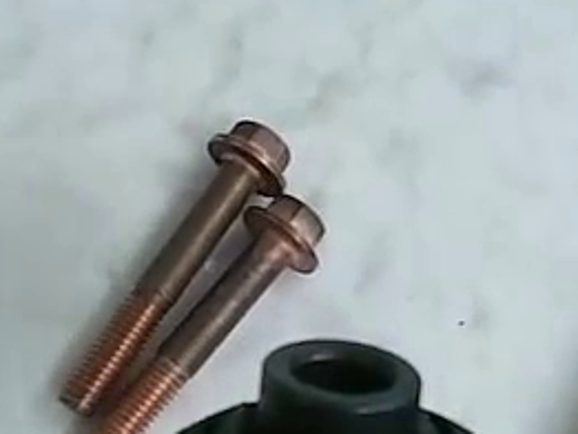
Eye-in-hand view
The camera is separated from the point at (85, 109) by two hundred thirty-six millimetres.
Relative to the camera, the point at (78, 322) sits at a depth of two hundred eighteen millimetres.
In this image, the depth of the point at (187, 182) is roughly two hundred thirty-five millimetres.
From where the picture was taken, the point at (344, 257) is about two hundred thirty-six millimetres away.
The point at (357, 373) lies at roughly one hundred twenty-nine millimetres from the camera.
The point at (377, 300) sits two hundred thirty-four millimetres from the camera.
